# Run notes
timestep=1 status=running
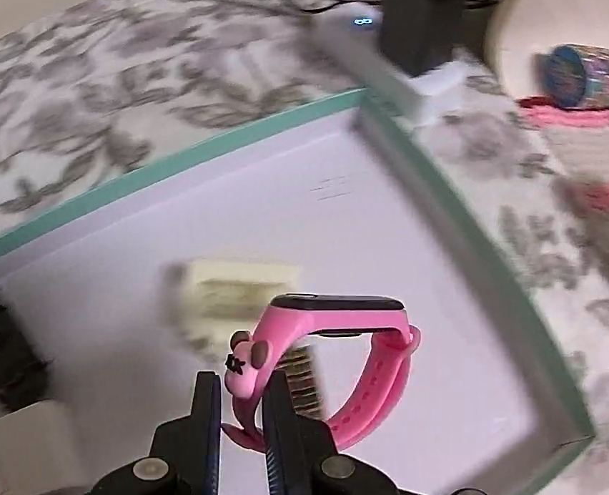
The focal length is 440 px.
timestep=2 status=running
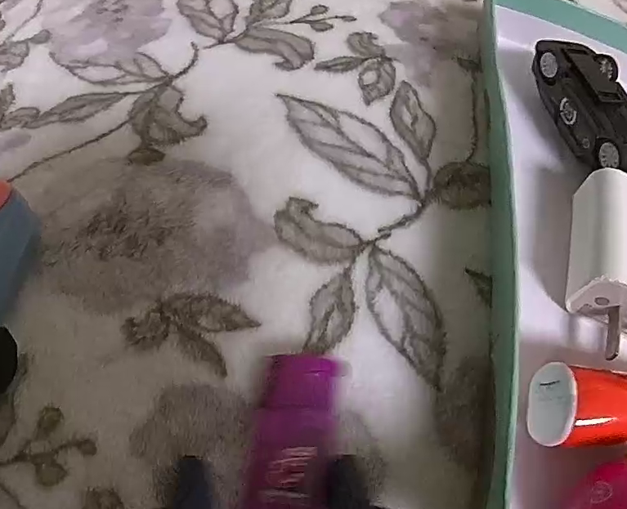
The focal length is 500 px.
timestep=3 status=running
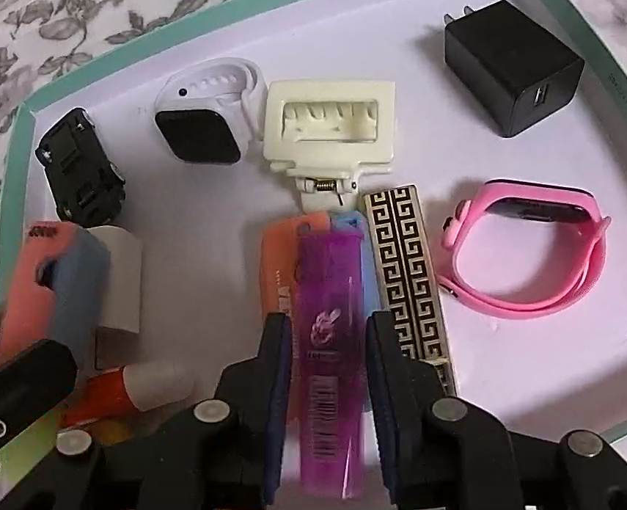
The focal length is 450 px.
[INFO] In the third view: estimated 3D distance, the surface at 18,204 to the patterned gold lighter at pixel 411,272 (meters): 0.194
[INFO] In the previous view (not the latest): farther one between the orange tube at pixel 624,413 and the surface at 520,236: surface at 520,236
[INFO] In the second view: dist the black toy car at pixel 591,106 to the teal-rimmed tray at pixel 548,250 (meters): 0.057
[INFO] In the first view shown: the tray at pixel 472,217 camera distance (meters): 0.209
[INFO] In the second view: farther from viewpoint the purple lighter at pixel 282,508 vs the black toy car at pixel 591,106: black toy car
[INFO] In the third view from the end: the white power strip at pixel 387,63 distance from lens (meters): 0.269
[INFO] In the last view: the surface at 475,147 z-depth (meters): 0.174
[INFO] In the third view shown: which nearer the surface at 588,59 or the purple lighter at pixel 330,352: purple lighter at pixel 330,352
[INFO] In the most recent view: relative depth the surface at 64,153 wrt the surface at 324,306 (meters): 0.062
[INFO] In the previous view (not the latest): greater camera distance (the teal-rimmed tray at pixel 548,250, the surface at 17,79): surface at 17,79
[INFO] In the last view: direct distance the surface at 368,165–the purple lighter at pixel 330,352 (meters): 0.070
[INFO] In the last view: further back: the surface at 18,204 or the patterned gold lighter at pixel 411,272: surface at 18,204
